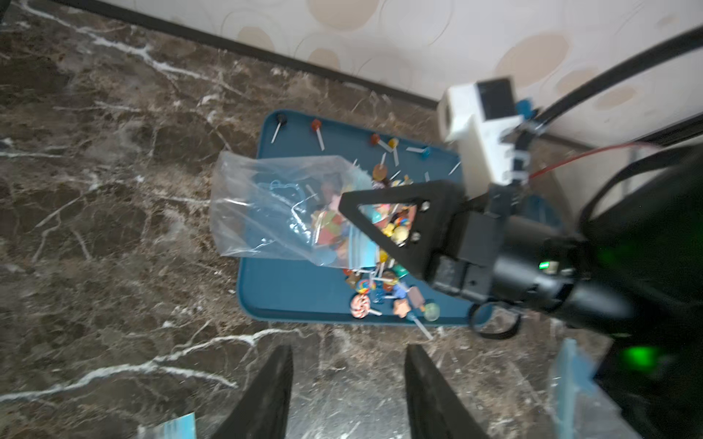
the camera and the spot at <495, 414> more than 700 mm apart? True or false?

false

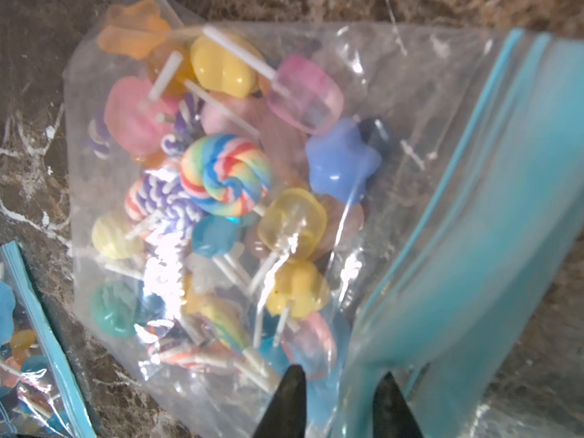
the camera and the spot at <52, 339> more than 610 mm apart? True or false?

false

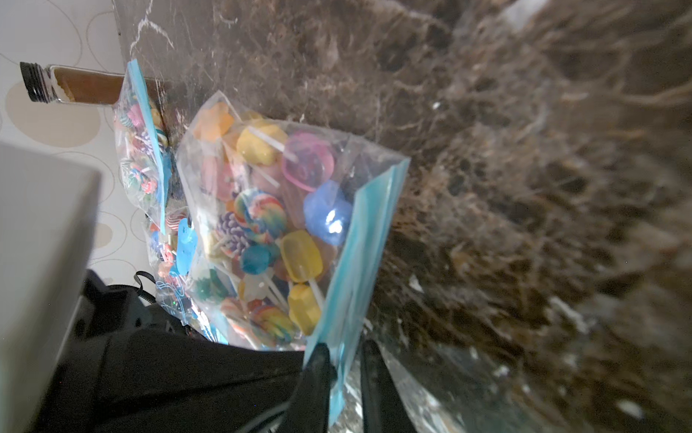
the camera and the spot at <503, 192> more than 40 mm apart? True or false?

true

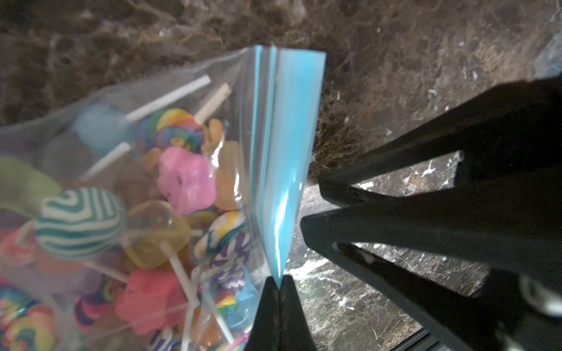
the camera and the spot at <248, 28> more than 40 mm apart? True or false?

true

